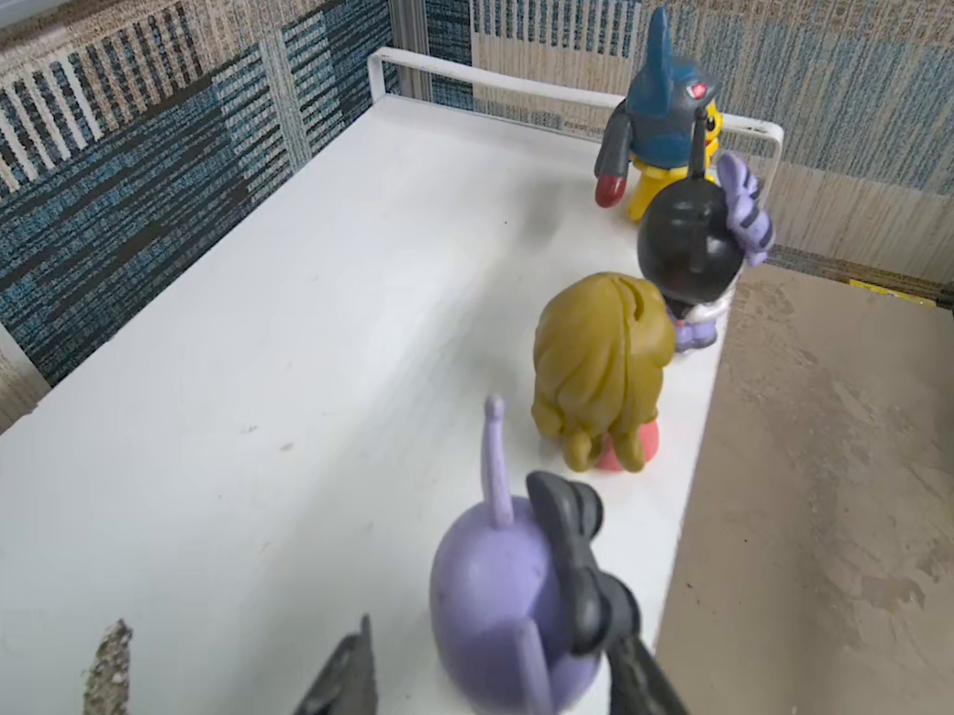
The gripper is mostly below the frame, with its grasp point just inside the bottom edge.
**Question:** Relative to my fingertips, how far to the side is the lilac toy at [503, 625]?
**Answer:** Roughly 2 mm right.

**Question:** How far forward along the approach axis does the lilac toy sit relative to the gripper's fingertips?
**Answer:** It's 10 mm.

